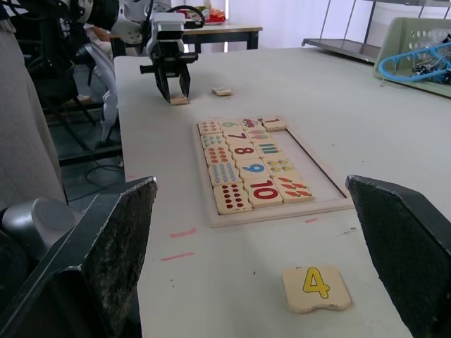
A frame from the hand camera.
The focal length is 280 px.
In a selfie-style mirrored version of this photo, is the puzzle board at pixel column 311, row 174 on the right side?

No

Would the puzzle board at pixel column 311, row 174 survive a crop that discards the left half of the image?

Yes

